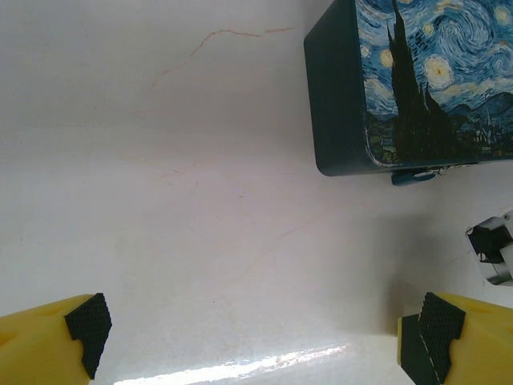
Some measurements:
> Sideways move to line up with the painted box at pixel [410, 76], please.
About 3.8 inches right, I think.
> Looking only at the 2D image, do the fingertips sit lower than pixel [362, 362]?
No.
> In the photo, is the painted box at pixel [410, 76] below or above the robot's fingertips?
The painted box at pixel [410, 76] appears above the robot's fingertips in the photo.
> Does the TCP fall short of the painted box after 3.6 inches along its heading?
yes
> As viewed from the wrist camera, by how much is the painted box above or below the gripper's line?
Approximately 2.0 inches up.
